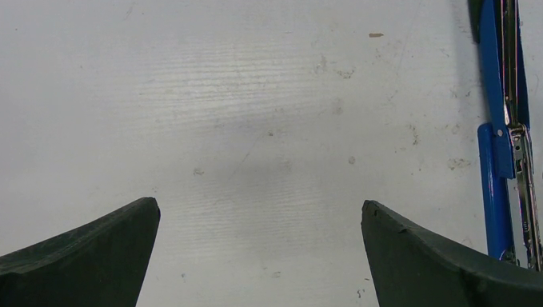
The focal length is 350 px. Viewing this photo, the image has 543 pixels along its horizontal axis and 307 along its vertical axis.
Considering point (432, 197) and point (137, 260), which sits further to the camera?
point (432, 197)

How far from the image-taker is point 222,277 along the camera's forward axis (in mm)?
319

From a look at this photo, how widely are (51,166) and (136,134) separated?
7.9cm

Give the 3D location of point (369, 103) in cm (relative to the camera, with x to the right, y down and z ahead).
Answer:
(8.7, -4.4, 30.8)

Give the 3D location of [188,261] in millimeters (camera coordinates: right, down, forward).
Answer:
(-77, 99, 314)

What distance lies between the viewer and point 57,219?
0.302 metres

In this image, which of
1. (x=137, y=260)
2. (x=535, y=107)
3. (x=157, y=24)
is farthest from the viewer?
(x=535, y=107)

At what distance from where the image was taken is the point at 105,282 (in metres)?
0.101

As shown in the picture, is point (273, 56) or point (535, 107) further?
point (535, 107)

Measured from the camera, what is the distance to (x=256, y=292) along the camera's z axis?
322 millimetres

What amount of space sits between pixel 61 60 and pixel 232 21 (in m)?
0.145

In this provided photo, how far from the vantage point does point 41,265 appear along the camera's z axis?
75mm

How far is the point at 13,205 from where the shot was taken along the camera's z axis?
0.299 metres

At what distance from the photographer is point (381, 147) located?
0.314 m

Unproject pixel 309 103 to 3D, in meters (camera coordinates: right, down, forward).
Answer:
(0.033, -0.043, 0.305)

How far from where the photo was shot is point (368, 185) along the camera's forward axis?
317 millimetres

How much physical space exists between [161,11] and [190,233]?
0.628 feet

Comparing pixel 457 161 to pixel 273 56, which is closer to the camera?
pixel 273 56

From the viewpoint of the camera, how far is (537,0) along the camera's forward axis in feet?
1.008

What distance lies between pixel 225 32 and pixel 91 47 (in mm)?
112

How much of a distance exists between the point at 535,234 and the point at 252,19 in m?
0.307

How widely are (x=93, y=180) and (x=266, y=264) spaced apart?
0.172m

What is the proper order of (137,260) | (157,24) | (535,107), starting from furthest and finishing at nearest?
(535,107), (157,24), (137,260)
